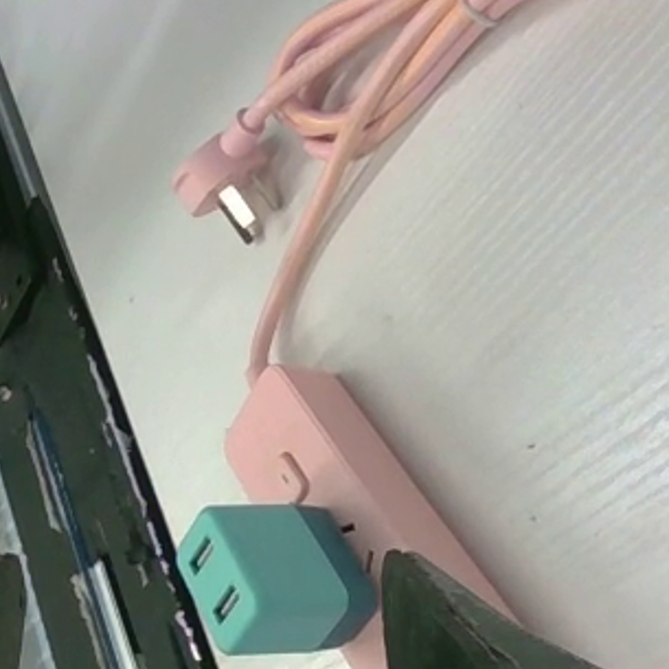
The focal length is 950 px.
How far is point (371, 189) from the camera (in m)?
0.325
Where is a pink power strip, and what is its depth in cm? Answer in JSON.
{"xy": [305, 448], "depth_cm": 30.7}
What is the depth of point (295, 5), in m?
0.357
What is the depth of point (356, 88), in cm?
32.1
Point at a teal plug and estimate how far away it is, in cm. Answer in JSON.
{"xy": [279, 588], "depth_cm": 26.1}
